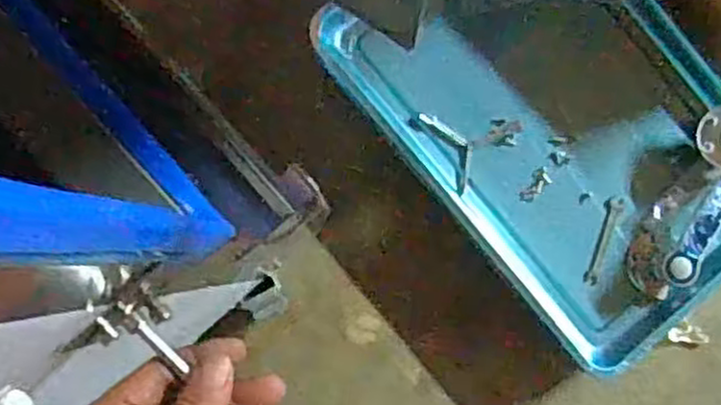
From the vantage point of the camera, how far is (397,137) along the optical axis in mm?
948

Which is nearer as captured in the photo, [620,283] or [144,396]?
[144,396]

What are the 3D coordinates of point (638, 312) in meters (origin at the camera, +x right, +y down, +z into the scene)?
(0.353, 0.140, 0.922)

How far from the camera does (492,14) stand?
3.165 feet

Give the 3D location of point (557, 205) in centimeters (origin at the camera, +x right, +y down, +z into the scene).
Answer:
(25.3, 0.4, 95.2)

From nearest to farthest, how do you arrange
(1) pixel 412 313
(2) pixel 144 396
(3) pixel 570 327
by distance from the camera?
1. (2) pixel 144 396
2. (3) pixel 570 327
3. (1) pixel 412 313

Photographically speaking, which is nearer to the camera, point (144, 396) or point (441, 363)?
point (144, 396)

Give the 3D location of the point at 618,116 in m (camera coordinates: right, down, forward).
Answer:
(0.337, -0.113, 0.959)

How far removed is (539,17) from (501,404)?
512 mm

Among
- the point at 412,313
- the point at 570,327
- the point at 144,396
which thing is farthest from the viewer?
the point at 412,313

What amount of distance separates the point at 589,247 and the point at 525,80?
23.3cm

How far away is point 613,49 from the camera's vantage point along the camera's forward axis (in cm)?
96.1

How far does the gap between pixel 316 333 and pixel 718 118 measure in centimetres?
57.9

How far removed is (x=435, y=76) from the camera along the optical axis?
0.964m

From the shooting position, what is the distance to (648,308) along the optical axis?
3.011 feet

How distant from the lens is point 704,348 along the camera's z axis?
3.252ft

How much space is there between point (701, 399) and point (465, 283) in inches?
14.90

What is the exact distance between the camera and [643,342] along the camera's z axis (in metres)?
0.920

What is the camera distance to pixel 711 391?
1.005 m

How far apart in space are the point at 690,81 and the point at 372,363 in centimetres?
55.8

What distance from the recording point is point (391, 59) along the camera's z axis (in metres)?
0.960

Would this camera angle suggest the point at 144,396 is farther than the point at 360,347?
No

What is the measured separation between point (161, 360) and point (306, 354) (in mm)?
614
